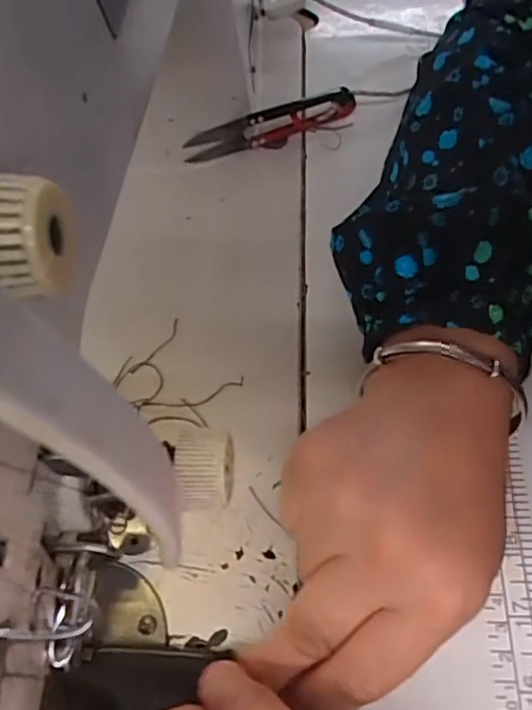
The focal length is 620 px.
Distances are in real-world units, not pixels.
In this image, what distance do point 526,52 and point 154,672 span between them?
312 mm

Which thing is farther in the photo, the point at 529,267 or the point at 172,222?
the point at 172,222

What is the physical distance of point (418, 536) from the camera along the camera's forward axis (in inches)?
7.32

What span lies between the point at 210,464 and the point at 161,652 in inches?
5.40

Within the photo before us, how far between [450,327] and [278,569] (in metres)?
0.121

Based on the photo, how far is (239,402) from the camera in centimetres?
29.5

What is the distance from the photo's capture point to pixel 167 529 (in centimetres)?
27.0

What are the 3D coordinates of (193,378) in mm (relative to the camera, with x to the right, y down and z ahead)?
(-36, 11, 302)

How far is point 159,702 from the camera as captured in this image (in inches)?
9.26

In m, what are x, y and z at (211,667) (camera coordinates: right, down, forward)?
(-0.020, 0.115, 0.232)

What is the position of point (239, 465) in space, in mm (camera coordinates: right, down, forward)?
(-12, 49, 278)

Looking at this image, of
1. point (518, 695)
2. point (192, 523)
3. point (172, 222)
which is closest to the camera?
point (518, 695)

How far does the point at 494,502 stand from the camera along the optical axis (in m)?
0.208

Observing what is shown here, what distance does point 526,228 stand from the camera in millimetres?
244

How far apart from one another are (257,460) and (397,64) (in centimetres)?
28.6

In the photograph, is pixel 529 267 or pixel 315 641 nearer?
pixel 315 641

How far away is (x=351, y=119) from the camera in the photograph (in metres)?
0.376

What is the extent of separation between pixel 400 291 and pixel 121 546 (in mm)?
160

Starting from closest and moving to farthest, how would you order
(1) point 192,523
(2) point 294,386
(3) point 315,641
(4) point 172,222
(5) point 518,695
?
1. (3) point 315,641
2. (5) point 518,695
3. (1) point 192,523
4. (2) point 294,386
5. (4) point 172,222

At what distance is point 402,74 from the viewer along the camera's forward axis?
0.409 metres

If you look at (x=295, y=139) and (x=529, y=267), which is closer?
(x=529, y=267)

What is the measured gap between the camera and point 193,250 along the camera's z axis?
0.342m

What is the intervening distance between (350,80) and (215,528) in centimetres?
29.8
